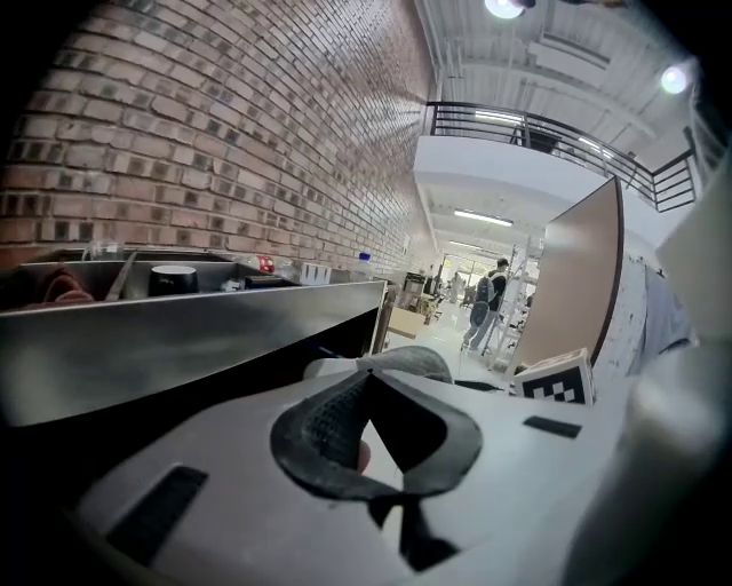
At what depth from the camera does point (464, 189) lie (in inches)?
84.01

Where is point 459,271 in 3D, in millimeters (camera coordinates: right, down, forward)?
(2395, -505, 4127)

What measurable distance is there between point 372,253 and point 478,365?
94.66 inches

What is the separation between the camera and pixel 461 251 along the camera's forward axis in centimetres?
401.4

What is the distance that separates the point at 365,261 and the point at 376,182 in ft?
3.88

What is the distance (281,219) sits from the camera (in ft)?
2.24

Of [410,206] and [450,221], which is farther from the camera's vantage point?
[450,221]

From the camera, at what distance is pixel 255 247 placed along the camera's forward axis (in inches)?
24.08

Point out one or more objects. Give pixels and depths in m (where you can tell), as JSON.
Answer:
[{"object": "person", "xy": [494, 295], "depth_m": 2.459}, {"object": "slipper", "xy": [403, 361]}]

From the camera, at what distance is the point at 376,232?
1590mm

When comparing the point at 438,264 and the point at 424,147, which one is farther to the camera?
the point at 438,264

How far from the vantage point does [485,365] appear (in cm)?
234.9

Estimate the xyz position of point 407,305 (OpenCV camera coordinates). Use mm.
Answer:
(891, 296, 3650)

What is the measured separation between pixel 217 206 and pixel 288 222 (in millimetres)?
321

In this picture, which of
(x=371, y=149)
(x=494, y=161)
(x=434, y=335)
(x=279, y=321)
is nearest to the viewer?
(x=279, y=321)

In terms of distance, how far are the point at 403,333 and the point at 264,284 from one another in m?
1.04

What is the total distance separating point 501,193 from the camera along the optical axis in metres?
1.86

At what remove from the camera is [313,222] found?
0.86 meters
